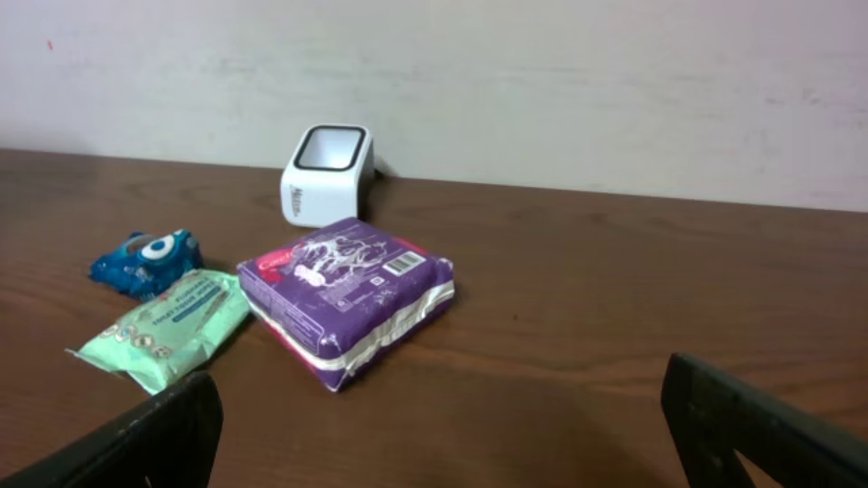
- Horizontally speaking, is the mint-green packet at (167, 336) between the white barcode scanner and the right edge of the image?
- no
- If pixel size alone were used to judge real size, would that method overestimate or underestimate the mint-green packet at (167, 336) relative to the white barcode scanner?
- overestimate
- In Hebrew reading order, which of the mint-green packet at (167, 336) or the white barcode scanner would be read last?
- the mint-green packet
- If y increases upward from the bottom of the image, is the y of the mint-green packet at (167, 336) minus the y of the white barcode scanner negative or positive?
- negative
